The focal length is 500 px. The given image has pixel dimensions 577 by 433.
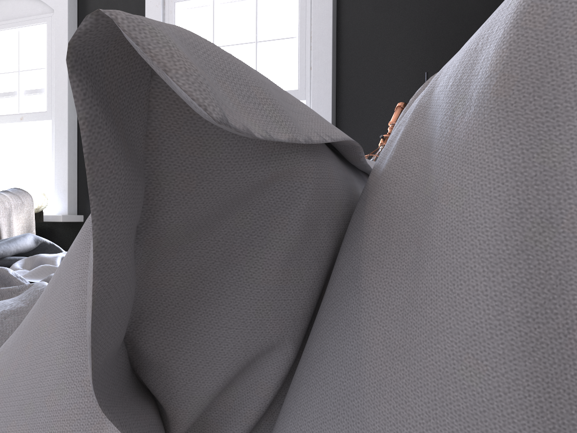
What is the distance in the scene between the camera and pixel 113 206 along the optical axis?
22 cm

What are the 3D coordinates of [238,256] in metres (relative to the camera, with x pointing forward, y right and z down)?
(0.33, -0.03, 0.02)

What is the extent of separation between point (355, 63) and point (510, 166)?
167 inches

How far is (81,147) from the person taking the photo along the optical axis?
17.1ft

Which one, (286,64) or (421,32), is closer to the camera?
(421,32)

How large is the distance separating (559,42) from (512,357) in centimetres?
14

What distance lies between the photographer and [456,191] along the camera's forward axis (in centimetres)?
26

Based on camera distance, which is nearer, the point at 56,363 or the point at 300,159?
the point at 300,159

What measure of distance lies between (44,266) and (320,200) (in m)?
1.42

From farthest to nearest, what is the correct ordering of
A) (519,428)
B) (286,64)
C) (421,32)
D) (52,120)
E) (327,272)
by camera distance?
(52,120)
(286,64)
(421,32)
(327,272)
(519,428)

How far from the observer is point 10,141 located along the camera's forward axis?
18.1ft

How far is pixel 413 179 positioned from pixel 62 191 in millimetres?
5384

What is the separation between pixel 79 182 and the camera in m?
5.22

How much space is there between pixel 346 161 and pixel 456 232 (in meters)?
0.27

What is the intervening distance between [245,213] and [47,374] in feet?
0.74

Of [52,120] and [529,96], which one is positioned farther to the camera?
[52,120]

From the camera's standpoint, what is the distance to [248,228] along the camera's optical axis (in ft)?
1.07

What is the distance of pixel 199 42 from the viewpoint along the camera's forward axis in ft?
0.73

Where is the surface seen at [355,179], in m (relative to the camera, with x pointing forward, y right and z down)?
(0.46, 0.06, -0.04)

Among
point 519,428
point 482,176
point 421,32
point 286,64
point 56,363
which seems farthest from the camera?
point 286,64

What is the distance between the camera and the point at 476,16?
12.8 feet

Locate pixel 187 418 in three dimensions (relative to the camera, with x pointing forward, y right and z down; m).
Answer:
(0.34, -0.07, 0.13)

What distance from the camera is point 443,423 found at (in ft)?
0.78
